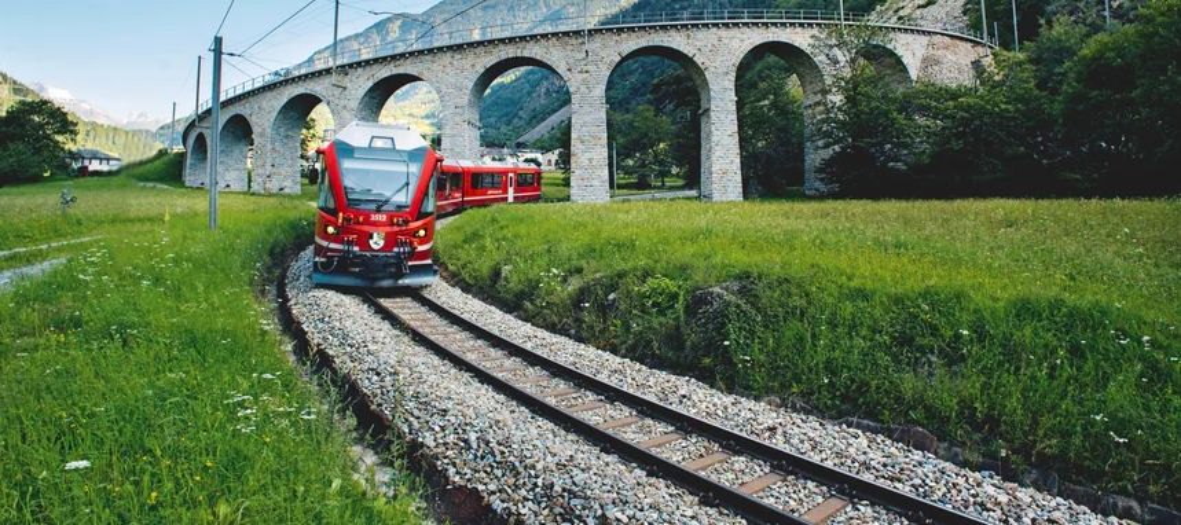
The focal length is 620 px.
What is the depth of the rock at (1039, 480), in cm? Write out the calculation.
Edges: (1020, 476), (1059, 487)
Real size ~ 34.2 cm
Apparent size = sqrt((1059 - 1020)**2 + (487 - 476)**2) = 41 px
Distance from the camera = focal length * real size / apparent size = 620 * 34.2 / 41 = 517.2 cm
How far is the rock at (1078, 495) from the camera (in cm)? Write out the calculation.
Edges: (1058, 487), (1098, 501)
Real size ~ 35.0 cm
Apparent size = sqrt((1098 - 1058)**2 + (501 - 487)**2) = 42 px
Distance from the camera = focal length * real size / apparent size = 620 * 35.0 / 42 = 516.7 cm
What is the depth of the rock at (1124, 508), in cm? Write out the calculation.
Edges: (1100, 503), (1144, 514)
Real size ~ 36.2 cm
Apparent size = sqrt((1144 - 1100)**2 + (514 - 503)**2) = 45 px
Distance from the camera = focal length * real size / apparent size = 620 * 36.2 / 45 = 498.8 cm
